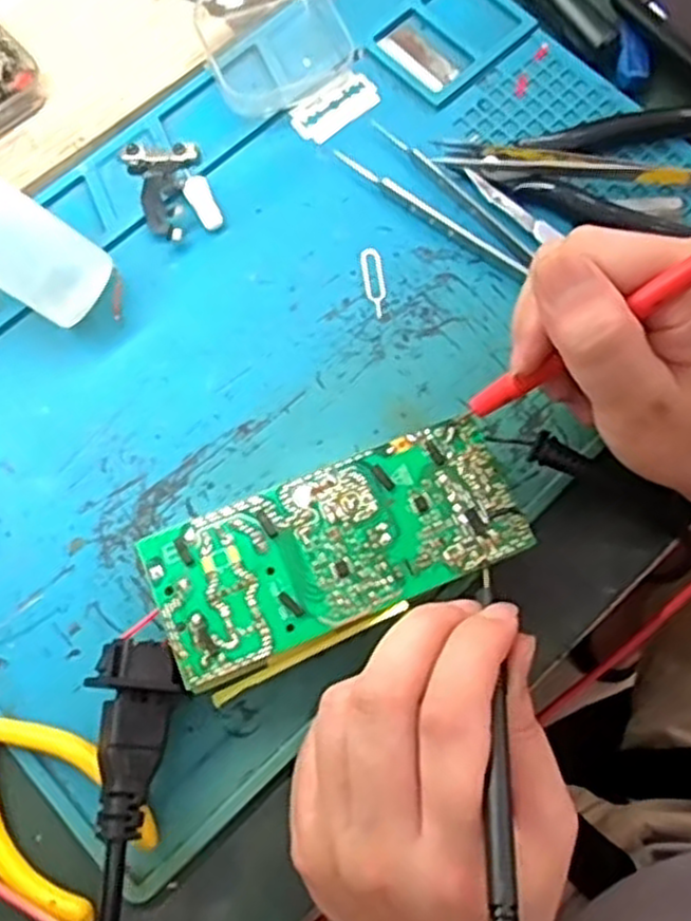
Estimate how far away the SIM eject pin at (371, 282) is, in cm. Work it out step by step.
Opposite edges: (368, 247), (381, 318)
Physical span ~ 3.1 cm
Span in the image = sqrt((381 - 368)**2 + (318 - 247)**2) = 72 px
Focal length ~ 810 px
Distance from the camera = focal length * physical span / span in the image = 810 * 3.1 / 72 = 34.9 cm
